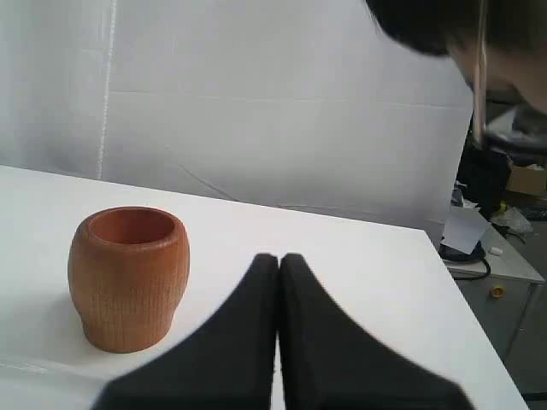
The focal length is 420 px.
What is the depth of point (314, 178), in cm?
81.3
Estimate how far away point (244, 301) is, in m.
0.088
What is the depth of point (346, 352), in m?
0.067
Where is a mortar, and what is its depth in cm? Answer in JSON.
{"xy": [129, 277], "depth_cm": 35.1}
